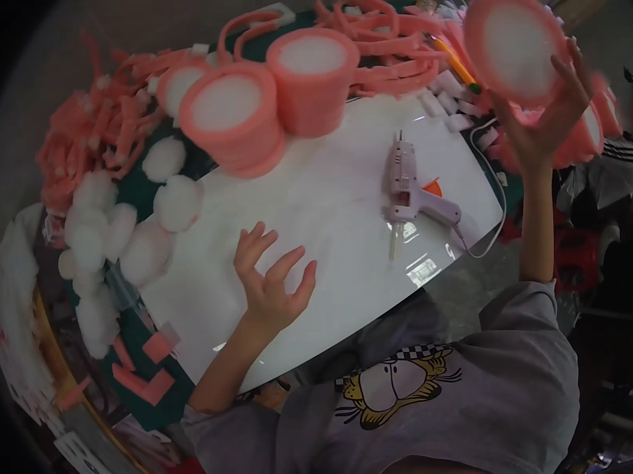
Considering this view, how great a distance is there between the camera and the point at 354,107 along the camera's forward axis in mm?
344

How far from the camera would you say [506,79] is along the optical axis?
0.351 ft

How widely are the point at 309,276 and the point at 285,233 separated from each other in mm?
88

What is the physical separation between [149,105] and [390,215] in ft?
1.493

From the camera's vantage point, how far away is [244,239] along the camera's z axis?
0.747 feet

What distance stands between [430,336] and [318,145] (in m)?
0.401

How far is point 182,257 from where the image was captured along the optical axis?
0.309 metres

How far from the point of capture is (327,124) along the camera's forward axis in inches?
12.67

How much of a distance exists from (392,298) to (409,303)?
0.158 m

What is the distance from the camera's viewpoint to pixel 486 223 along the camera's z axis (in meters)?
0.343

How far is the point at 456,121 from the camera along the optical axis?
34.5cm

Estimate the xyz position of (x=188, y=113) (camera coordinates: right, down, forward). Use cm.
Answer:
(-13.6, -12.6, 20.4)

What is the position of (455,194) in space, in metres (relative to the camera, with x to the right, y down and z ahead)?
(0.223, -0.070, 0.343)

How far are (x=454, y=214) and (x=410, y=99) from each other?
210mm

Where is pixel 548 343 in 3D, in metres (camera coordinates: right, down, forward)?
(0.238, 0.114, 0.148)

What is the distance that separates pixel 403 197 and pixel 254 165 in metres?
0.202

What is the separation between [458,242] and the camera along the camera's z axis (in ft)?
1.091

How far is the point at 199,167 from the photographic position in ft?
1.057

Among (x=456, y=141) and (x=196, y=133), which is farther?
(x=456, y=141)
